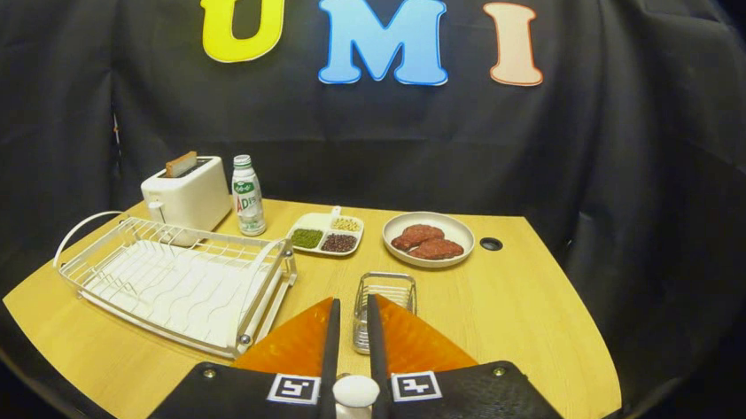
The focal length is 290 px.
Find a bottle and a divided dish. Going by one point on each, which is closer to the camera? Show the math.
Bottle: pixel (246, 196), depth: about 58.2 cm
Divided dish: pixel (314, 220), depth: about 68.8 cm
Depths: 58.2 < 68.8
Answer: bottle
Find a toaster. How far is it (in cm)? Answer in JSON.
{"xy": [189, 196], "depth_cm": 52.9}
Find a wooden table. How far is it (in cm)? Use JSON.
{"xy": [509, 315], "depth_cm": 38.4}
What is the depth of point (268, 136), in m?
0.800
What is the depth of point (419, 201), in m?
0.840
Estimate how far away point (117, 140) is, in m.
0.815
